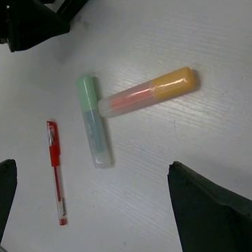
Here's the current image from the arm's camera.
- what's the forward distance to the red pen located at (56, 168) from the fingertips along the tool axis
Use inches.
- about 5.1 inches
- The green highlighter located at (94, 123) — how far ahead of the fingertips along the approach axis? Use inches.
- about 5.7 inches
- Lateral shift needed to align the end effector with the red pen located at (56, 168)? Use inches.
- left 2.4 inches
